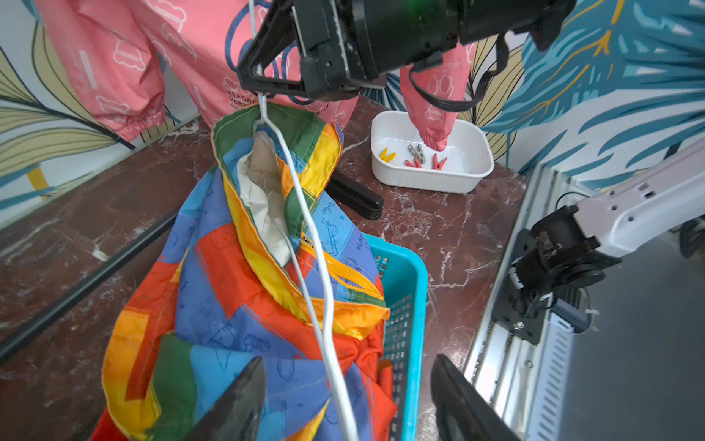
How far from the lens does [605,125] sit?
513 mm

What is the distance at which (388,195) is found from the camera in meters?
0.527

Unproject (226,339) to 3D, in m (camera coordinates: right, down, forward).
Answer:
(-0.103, 0.091, 0.207)

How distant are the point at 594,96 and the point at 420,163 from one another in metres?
0.336

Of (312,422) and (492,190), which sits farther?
(492,190)

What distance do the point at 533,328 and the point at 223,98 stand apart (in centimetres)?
55.9

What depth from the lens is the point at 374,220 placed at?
49.0 cm

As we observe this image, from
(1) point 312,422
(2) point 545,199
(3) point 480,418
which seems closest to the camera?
(3) point 480,418

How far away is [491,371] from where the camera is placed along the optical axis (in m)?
0.372

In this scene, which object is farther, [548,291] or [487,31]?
[548,291]

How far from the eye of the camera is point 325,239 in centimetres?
28.4

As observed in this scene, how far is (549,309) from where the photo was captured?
42.7cm

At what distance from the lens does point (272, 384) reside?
7.49 inches

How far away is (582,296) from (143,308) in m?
0.630

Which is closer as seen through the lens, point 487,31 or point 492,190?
point 487,31

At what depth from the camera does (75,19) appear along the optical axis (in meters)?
0.266

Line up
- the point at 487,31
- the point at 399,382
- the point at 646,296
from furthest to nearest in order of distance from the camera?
the point at 646,296 → the point at 399,382 → the point at 487,31

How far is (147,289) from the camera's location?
0.814 ft

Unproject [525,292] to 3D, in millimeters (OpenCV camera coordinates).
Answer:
(284, 110, 424)

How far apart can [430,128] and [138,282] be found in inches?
20.14

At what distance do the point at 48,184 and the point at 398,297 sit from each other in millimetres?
653

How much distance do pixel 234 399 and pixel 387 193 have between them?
18.88 inches

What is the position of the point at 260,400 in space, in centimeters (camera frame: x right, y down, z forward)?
(-3.3, 6.0, 9.0)
